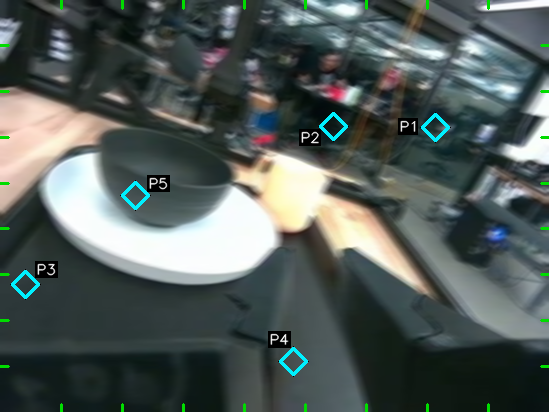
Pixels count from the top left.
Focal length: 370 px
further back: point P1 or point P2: Point P1
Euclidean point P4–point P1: 4.70 m
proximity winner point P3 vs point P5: Point P3
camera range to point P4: 0.31 m
